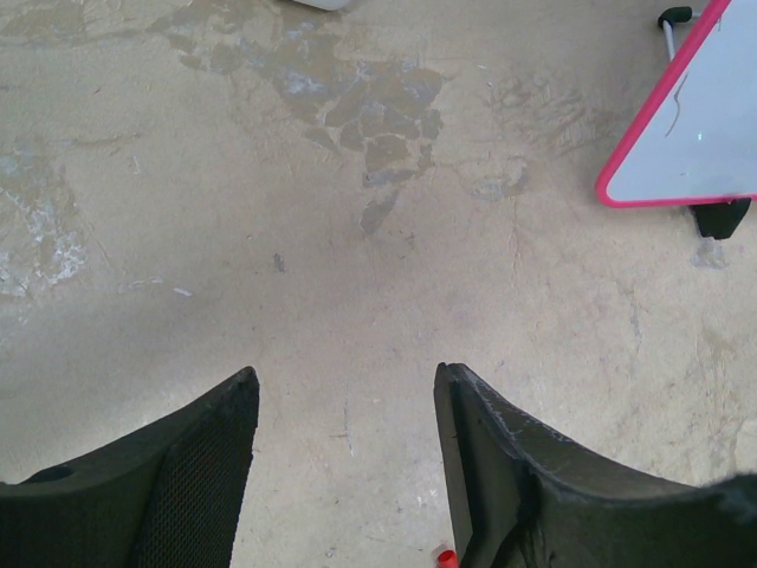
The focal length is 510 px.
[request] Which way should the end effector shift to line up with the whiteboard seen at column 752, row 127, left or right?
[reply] Right.
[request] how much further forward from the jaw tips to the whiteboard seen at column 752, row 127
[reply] Approx. 6.8in.
